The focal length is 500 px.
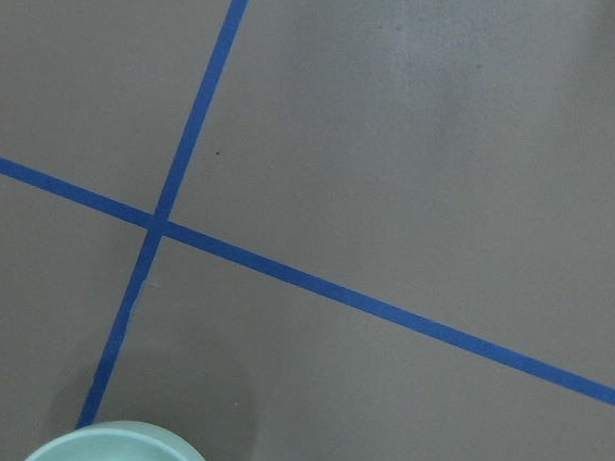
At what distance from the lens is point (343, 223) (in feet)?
1.052

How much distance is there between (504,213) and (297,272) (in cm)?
13.6

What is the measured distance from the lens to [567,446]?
323mm

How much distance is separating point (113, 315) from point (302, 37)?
21.6 cm

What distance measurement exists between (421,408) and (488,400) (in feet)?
0.141

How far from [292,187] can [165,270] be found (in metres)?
0.098

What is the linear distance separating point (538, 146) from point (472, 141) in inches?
1.62

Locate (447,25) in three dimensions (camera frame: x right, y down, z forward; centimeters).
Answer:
(8.7, -12.8, 31.6)

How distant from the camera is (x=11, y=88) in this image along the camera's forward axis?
0.320 metres

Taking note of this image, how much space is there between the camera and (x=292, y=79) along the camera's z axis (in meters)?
0.318

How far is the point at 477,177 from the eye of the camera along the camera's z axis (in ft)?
1.047

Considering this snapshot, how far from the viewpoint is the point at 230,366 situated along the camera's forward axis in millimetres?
323

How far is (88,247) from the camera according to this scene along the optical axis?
322 mm

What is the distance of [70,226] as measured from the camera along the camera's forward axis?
322mm

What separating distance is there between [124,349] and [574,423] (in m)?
0.293

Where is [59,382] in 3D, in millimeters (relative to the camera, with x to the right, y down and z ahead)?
(-163, 100, 324)

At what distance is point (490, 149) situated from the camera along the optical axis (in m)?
0.318

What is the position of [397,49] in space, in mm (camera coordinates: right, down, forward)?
(56, -113, 317)
